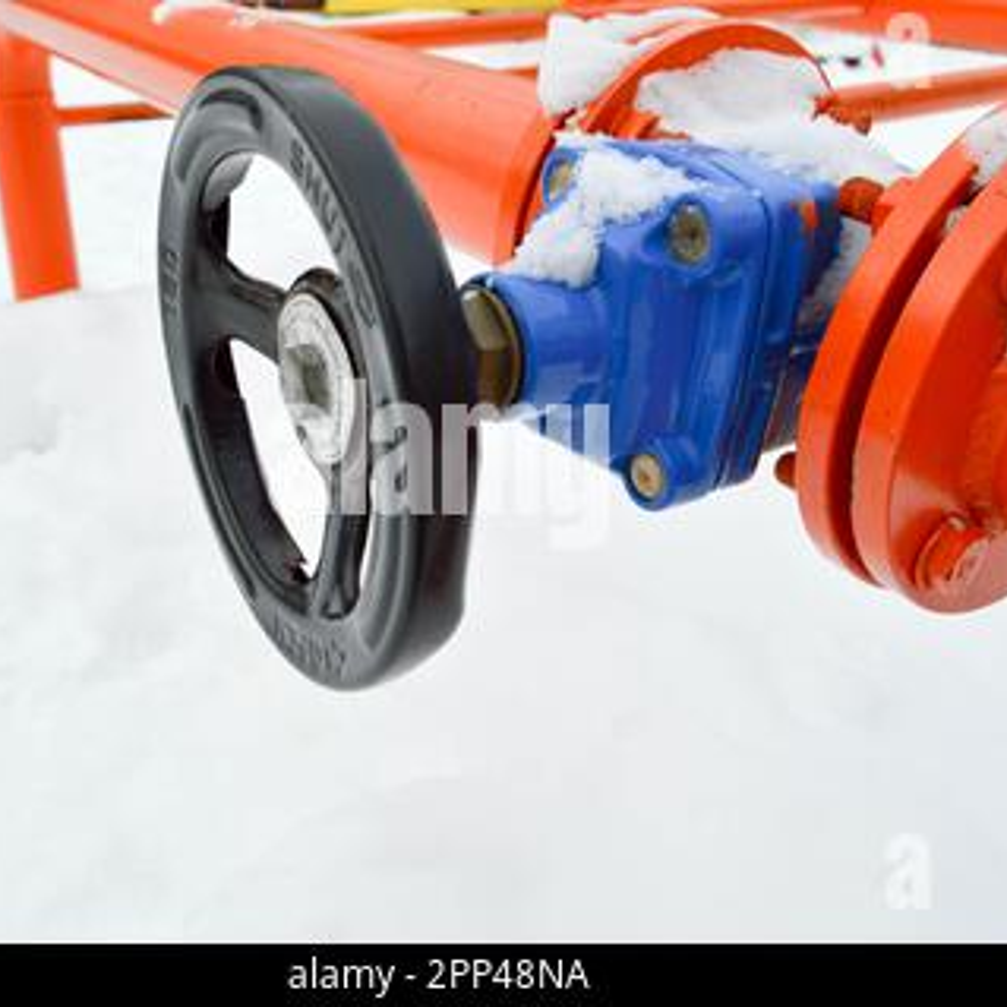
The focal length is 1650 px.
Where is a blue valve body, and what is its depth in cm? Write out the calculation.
Location: (683, 326)
Endpoints: (585, 452), (797, 178)
Size in pixels = √((797 - 585)² + (452 - 178)²) = 346 px
Actual size ≈ 12.2 cm
Depth = focal length × actual size / size in pixels = 1650 × 12.2 / 346 = 58.2 cm
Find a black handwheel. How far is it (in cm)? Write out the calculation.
Location: (329, 377)
Endpoints: (260, 67), (386, 673)
Size in pixels = √((386 - 260)² + (673 - 67)²) = 619 px
Actual size ≈ 20.2 cm
Depth = focal length × actual size / size in pixels = 1650 × 20.2 / 619 = 53.8 cm
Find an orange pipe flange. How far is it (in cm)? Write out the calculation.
Location: (866, 345)
Endpoints: (809, 535), (945, 153)
Size in pixels = √((945 - 809)² + (535 - 153)²) = 405 px
Actual size ≈ 13.4 cm
Depth = focal length × actual size / size in pixels = 1650 × 13.4 / 405 = 54.6 cm
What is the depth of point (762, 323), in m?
0.574
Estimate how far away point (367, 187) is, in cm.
50.1
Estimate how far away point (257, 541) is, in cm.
66.4
